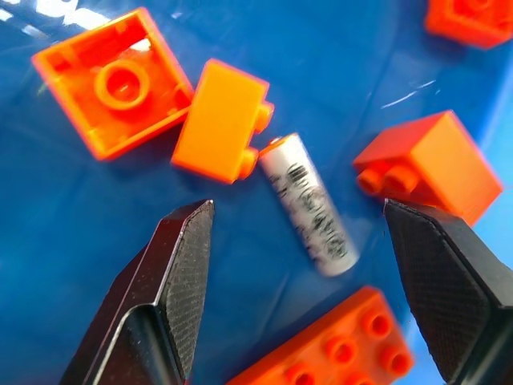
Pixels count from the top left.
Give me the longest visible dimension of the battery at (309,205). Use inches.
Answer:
2.0 in
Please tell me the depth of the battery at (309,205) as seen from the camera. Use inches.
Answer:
4.2 in
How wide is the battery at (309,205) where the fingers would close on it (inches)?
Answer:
0.6 in
